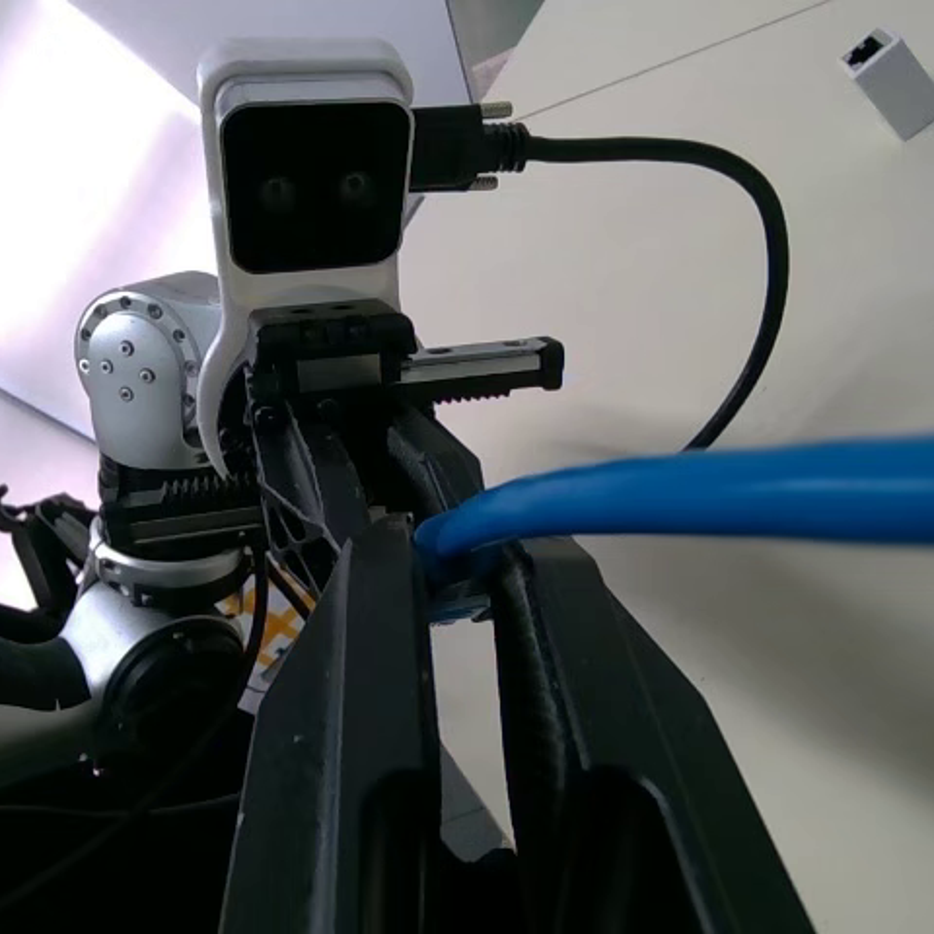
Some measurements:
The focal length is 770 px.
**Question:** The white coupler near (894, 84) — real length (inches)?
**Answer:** 1.5 inches

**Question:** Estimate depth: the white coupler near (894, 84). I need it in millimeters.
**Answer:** 266 millimeters

